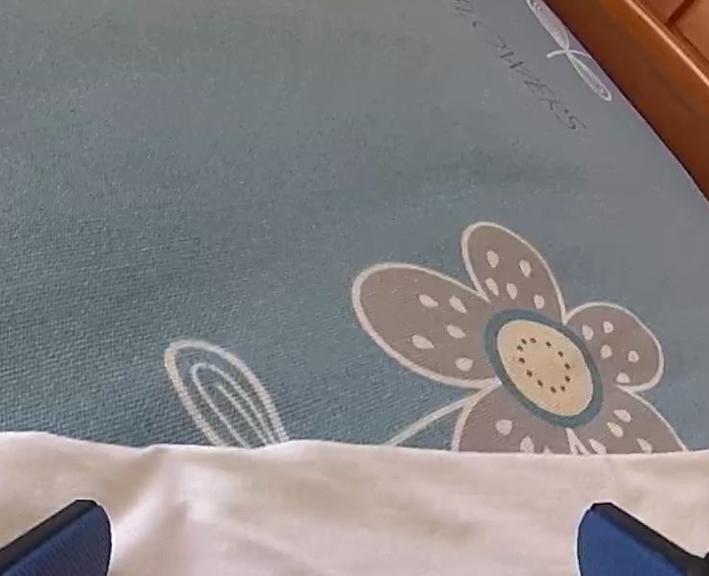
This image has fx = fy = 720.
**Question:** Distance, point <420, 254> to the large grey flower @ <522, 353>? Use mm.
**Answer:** 56mm

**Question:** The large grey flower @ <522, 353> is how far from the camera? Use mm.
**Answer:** 280mm

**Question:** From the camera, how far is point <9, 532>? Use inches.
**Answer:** 6in

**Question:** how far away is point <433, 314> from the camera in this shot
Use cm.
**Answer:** 27cm

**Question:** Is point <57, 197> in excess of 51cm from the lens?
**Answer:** No

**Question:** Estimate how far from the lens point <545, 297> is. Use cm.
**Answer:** 31cm

